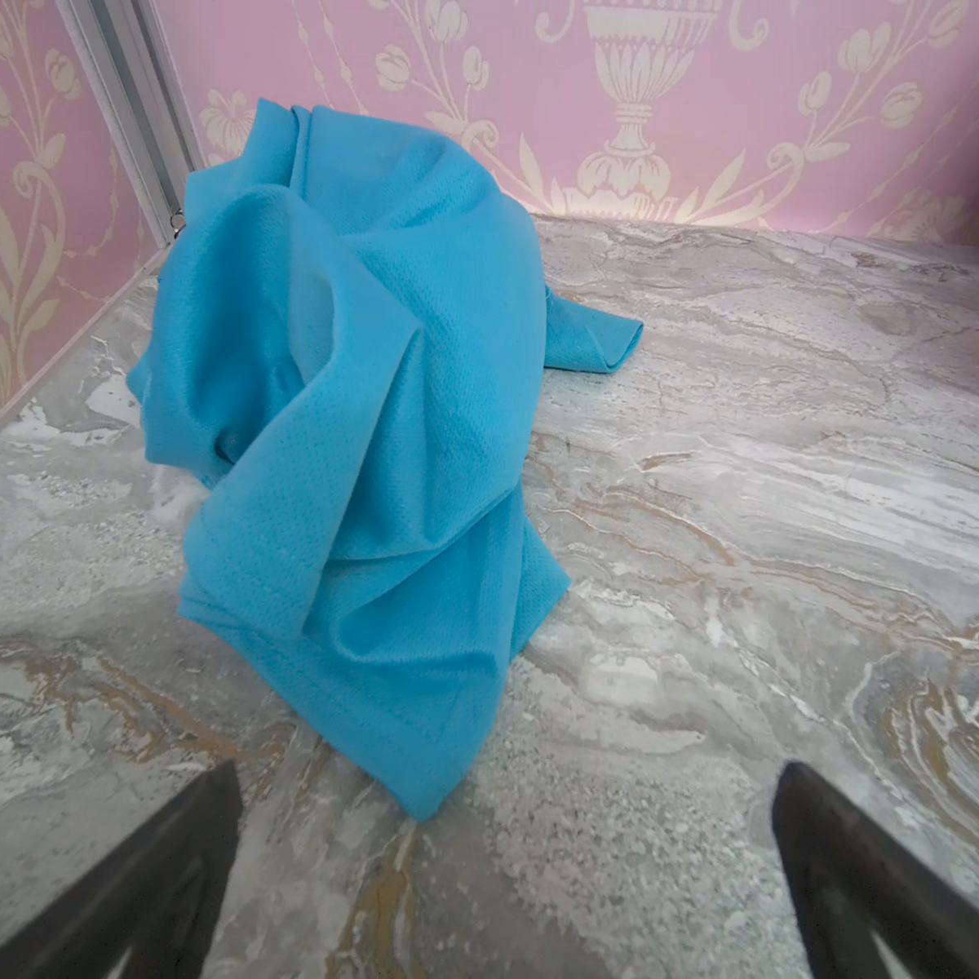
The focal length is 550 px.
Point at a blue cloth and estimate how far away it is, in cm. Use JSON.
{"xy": [362, 324], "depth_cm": 13.2}
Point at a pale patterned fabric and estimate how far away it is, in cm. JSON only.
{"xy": [847, 117], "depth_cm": 35.1}
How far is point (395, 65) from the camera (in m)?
0.355
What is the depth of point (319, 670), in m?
0.155
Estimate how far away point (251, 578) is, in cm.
12.6
